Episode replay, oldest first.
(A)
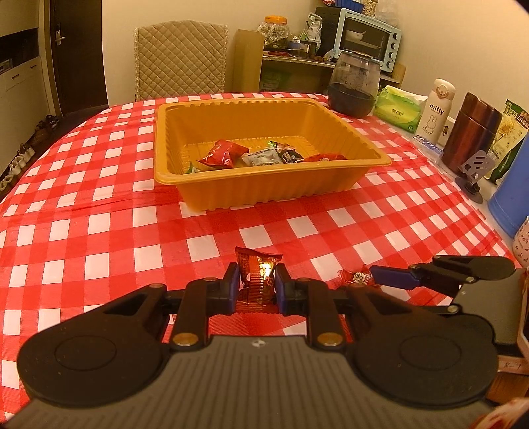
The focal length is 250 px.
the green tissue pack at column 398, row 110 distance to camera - 58.1 cm.
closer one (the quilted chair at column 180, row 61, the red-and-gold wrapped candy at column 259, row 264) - The red-and-gold wrapped candy.
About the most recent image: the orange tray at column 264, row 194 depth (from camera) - 27.7 cm.
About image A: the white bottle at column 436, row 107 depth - 45.3 cm.
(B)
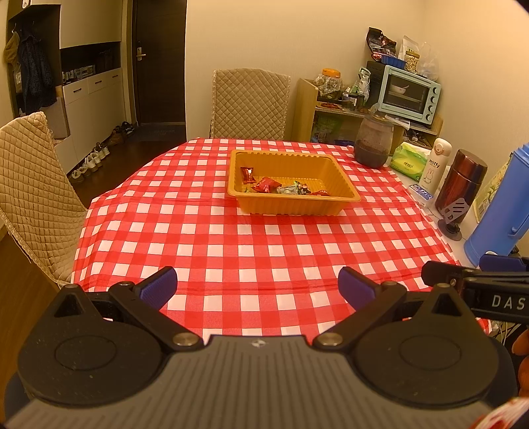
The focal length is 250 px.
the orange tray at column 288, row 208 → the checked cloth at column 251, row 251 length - 12.8 cm.
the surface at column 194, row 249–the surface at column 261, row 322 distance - 18.5 cm.
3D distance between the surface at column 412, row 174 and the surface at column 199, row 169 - 71.3 cm.
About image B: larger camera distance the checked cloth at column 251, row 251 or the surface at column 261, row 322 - The checked cloth at column 251, row 251.
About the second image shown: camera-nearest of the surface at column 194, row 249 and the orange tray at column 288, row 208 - The surface at column 194, row 249.
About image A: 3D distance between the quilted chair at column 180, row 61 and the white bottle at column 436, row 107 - 102.4 cm.
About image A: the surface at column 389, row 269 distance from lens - 19.5 cm.
